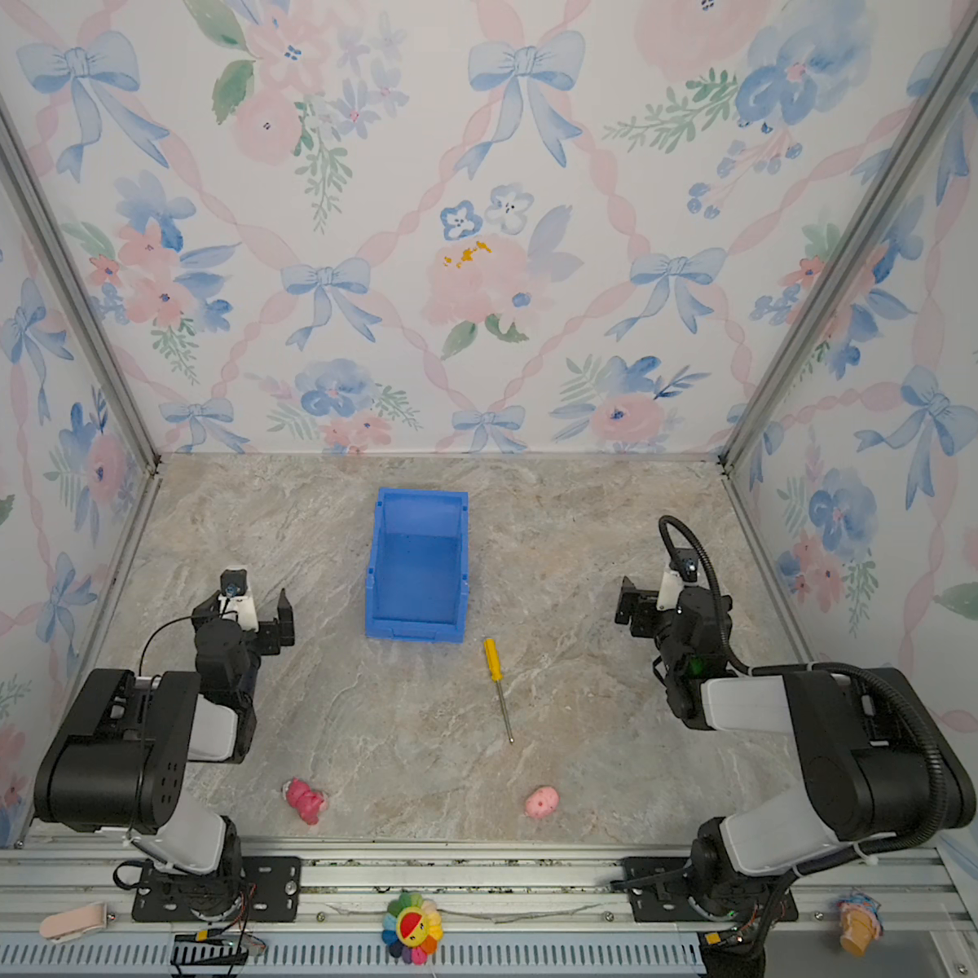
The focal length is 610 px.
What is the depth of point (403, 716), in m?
0.895
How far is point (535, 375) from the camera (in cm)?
111.2
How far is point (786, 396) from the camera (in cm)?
109.4
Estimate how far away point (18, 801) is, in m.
0.859
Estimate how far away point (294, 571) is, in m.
1.055
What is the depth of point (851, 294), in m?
0.935
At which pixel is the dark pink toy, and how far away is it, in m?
(310, 803), 0.790 m
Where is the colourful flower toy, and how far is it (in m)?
(410, 912), 0.728 m
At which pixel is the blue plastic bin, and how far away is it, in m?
(420, 565), 1.072 m
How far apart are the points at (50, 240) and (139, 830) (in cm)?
83.1
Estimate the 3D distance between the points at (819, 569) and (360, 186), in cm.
94.6
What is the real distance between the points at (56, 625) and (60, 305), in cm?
50.1
